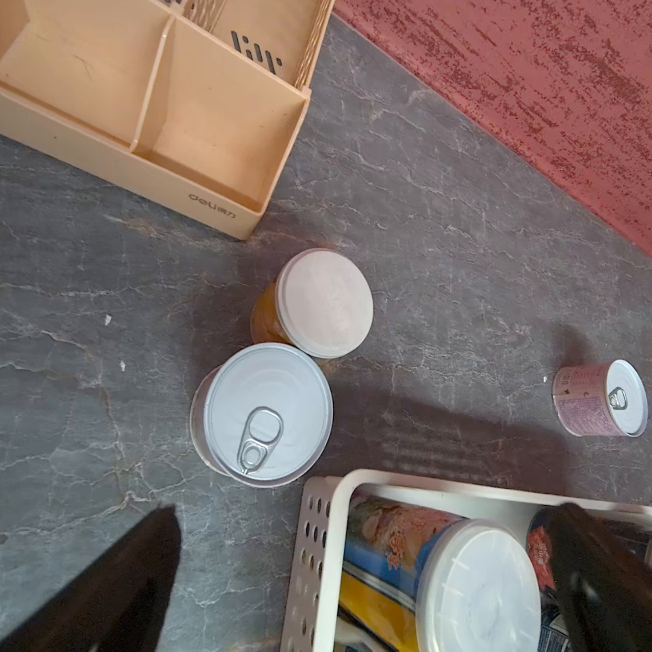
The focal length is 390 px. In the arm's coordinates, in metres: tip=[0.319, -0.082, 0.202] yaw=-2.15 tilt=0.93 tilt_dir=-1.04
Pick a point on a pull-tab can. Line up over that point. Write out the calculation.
Pull-tab can: at (262, 415)
Going straight down, the gripper lands at: (216, 477)
Offset right in the image ≈ 0.011 m
Offset up in the image ≈ 0.034 m
Image right, in the arm's axes = (cos(yaw), sin(yaw)) = (cos(-2.15), sin(-2.15)) = (-0.547, -0.837)
Image up, in the arm's axes = (-sin(yaw), cos(yaw)) = (0.837, -0.547)
Move = offset right * image right + offset up * image up = 0.011 * (-0.547, -0.837) + 0.034 * (0.837, -0.547) = (0.022, -0.028) m
Target = tip + move = (0.319, -0.082) + (0.022, -0.028) = (0.341, -0.110) m
Length of the move = sqrt(0.022^2 + (-0.028)^2) = 0.036 m
Lined up before the move (within 0.02 m)? 0.036 >= 0.02, so no
